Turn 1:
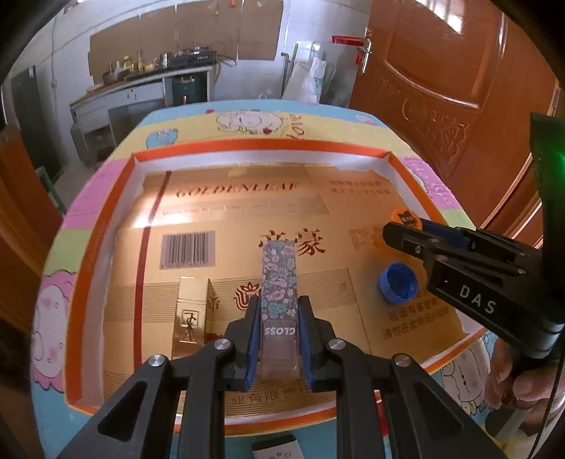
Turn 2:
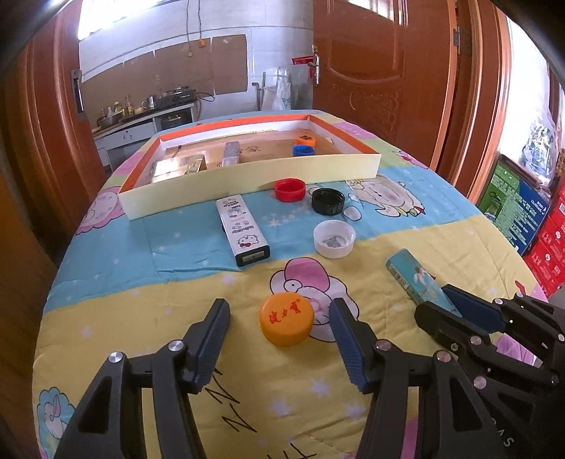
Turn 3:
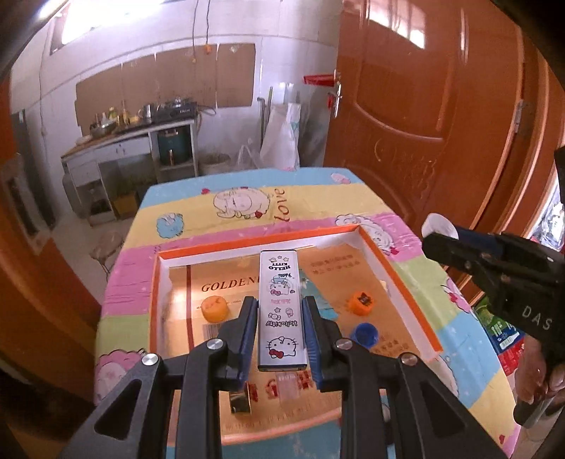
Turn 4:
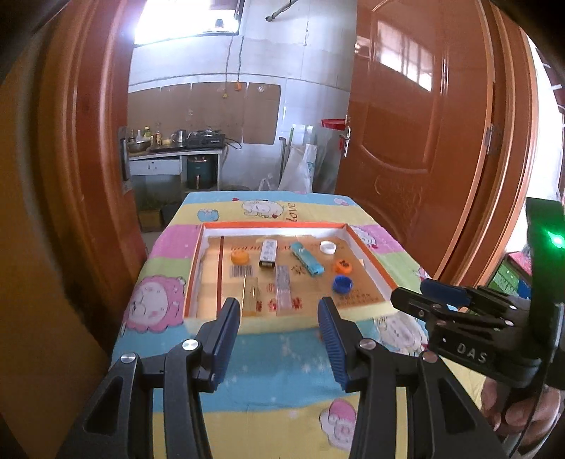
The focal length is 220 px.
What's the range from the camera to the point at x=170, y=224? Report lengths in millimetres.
~448 mm
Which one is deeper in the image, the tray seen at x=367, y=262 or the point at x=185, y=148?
the point at x=185, y=148
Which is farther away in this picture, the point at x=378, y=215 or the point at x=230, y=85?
the point at x=230, y=85
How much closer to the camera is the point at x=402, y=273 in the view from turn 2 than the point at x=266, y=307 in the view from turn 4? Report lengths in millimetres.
151 mm
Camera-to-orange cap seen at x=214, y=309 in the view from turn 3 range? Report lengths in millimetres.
~218 mm
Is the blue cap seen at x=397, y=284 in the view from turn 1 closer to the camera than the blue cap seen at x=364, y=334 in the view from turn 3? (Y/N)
Y
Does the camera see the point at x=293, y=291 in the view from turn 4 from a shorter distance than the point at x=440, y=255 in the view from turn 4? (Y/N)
Y
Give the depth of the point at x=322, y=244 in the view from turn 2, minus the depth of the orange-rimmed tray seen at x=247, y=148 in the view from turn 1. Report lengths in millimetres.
-57 mm
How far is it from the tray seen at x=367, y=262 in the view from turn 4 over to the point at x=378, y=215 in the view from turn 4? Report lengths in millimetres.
~623 mm
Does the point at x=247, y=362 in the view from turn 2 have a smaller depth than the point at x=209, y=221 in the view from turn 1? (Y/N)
Y
